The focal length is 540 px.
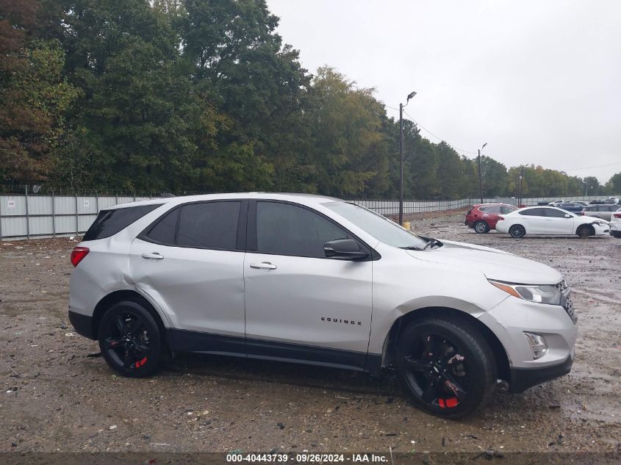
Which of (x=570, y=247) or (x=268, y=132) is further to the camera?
(x=268, y=132)

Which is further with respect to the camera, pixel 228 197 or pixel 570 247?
pixel 570 247

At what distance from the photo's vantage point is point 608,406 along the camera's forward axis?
4531mm

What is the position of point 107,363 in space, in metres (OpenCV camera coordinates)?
(-2.09, 1.36, 5.52)

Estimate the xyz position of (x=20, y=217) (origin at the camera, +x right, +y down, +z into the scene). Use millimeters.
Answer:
(-12546, -667, 23156)

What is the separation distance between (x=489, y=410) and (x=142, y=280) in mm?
3360

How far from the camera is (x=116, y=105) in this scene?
33000 mm

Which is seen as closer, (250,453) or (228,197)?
(250,453)

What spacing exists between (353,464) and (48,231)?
24458 millimetres

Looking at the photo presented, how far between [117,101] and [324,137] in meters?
33.8

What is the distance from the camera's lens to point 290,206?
4.99m

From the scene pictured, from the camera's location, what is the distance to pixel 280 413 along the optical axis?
173 inches

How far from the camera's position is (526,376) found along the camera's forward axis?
4.08 metres

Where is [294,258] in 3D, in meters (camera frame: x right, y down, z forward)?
(-0.14, 0.23, 4.71)

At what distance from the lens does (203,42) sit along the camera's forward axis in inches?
1638

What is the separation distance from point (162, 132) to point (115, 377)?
2947 centimetres

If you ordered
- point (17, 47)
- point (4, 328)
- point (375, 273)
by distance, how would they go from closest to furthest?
point (375, 273) → point (4, 328) → point (17, 47)

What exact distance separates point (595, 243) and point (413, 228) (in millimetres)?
15014

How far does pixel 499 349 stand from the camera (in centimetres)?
423

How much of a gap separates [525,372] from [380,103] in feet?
241

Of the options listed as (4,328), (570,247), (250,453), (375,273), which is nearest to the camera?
(250,453)

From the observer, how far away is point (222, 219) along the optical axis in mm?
5203

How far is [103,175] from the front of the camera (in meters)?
34.0
